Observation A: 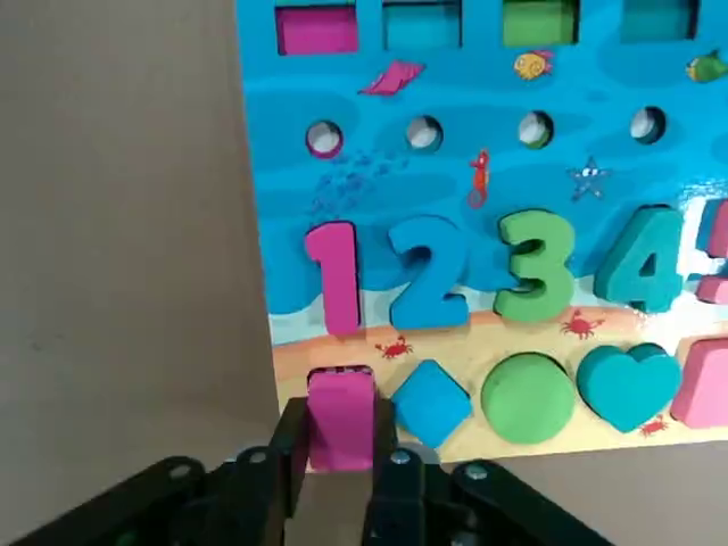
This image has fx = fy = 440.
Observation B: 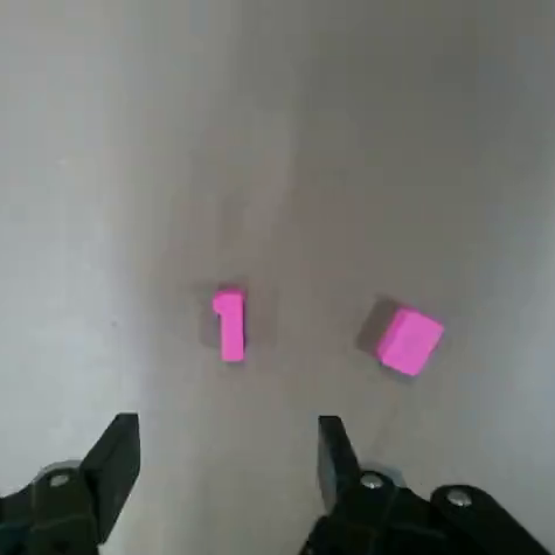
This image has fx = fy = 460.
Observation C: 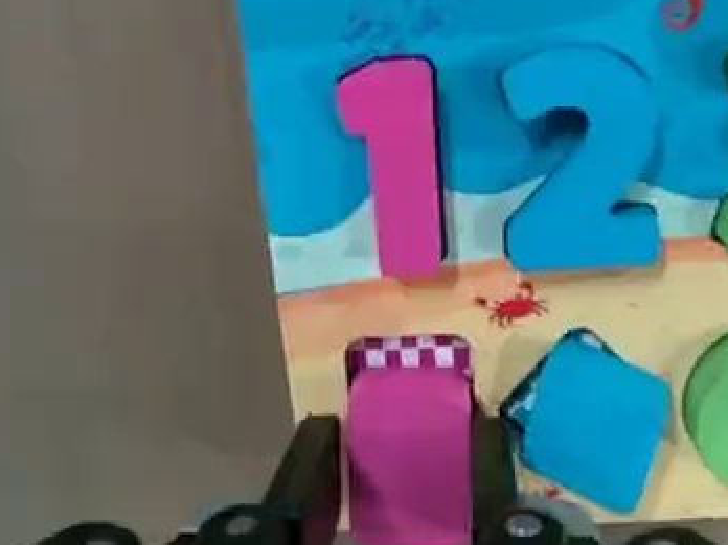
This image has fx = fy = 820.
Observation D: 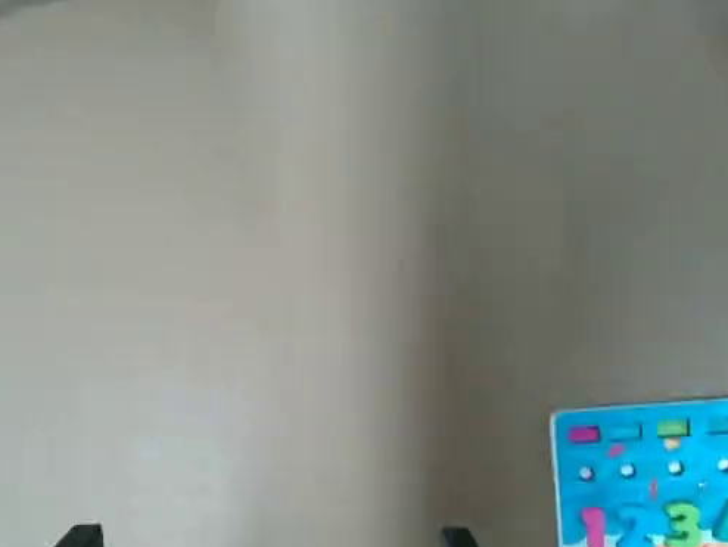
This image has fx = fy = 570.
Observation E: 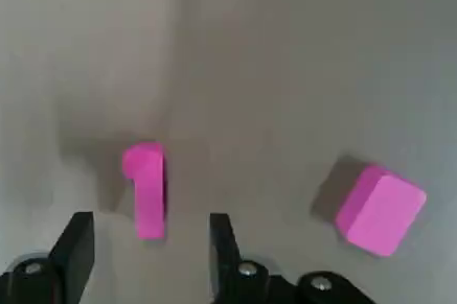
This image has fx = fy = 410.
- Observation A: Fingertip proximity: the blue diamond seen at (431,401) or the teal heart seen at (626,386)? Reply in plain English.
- That's the blue diamond.
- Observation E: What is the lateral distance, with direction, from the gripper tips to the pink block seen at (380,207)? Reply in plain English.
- Something like 9.3 cm right.
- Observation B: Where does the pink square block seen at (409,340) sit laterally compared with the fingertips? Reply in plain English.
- Roughly 9.1 cm right for the pink square block seen at (409,340).
